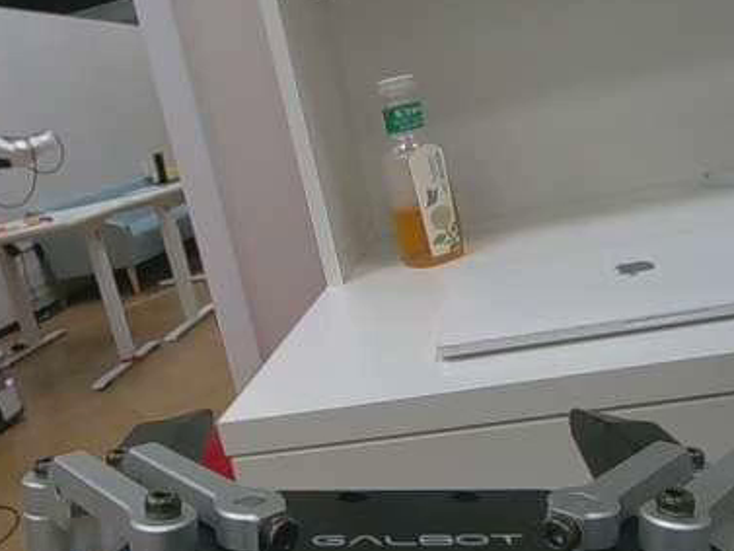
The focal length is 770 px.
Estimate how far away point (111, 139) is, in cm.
622.5
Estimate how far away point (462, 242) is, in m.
0.826
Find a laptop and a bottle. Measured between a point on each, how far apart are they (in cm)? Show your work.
Laptop: at (538, 296), depth ≈ 57.5 cm
Bottle: at (425, 232), depth ≈ 79.4 cm
Difference in the image plane ≈ 8.4 cm
Depth difference = 79.4 − 57.5 = 21.9 cm
Distance = √(difference in the image plane² + depth difference²) = √(8.4² + 21.9²) = 23.5 cm
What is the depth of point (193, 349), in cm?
350.9
